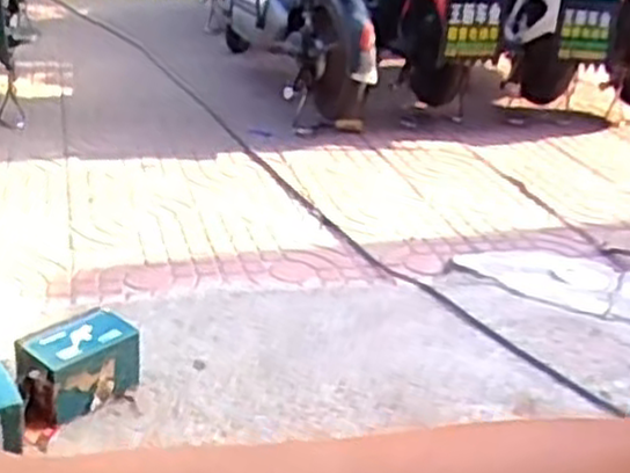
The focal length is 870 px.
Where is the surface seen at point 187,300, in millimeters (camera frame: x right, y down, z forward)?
(-237, 119, 1602)

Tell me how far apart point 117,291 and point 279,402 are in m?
0.496

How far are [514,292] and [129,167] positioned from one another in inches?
41.89

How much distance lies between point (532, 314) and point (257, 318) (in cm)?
53.7

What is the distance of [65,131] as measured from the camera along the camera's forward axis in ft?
7.931

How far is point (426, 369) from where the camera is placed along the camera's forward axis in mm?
1473

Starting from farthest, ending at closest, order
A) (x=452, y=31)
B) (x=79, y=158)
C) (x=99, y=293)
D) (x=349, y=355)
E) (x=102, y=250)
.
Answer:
(x=452, y=31)
(x=79, y=158)
(x=102, y=250)
(x=99, y=293)
(x=349, y=355)

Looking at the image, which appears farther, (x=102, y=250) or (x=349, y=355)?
(x=102, y=250)

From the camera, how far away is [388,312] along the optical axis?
5.264ft

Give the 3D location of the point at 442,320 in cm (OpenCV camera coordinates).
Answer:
(23.3, 15.3, 159.5)

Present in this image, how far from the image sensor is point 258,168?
2.305 meters

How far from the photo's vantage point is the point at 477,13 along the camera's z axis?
262.5 centimetres

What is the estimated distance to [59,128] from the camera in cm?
242.3

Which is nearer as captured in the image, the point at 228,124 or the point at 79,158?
the point at 79,158

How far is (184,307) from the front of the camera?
156.0 centimetres

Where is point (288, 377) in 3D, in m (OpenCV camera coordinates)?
(-0.042, 0.225, 1.389)

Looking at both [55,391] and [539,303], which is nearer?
[55,391]

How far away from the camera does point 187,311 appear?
5.051ft

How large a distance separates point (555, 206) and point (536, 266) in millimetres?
499

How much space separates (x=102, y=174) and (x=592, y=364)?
128.3 cm

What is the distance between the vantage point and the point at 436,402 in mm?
1350

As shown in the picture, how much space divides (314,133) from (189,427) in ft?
4.844

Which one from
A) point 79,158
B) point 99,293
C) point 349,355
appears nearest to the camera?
point 349,355
